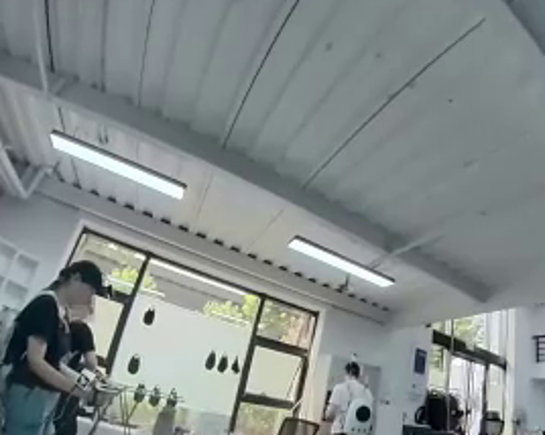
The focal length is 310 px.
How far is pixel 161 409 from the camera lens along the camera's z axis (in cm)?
345.7

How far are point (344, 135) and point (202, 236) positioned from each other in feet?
8.65

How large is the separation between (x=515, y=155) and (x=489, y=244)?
1178 mm

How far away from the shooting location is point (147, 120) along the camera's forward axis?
8.126 feet

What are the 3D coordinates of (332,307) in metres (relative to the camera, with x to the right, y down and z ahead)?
(0.902, 1.402, 4.618)

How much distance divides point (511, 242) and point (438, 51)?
6.575 feet

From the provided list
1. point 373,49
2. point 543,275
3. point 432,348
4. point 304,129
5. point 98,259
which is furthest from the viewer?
point 432,348

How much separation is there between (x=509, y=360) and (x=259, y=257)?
218.92 inches

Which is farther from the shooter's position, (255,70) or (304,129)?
(304,129)

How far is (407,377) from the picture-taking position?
4.52 m

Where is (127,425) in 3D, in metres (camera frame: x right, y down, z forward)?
(-1.888, 2.300, 3.146)

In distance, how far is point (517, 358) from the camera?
15.138 ft

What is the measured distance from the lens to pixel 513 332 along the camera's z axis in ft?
15.94

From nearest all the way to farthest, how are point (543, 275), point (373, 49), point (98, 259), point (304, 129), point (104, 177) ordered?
point (373, 49) < point (304, 129) < point (543, 275) < point (104, 177) < point (98, 259)

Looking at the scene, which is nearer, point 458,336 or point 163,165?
point 163,165

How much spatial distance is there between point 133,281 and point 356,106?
352.9 cm

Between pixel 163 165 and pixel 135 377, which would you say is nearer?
pixel 163 165

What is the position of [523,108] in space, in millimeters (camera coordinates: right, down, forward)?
(1382, -736, 1430)

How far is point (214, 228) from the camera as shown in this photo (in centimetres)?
395.2

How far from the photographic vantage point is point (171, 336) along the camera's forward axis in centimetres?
397.7

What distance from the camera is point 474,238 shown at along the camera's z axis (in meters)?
2.52

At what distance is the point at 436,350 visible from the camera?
184.78 inches

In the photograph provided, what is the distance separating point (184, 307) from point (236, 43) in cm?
335.4
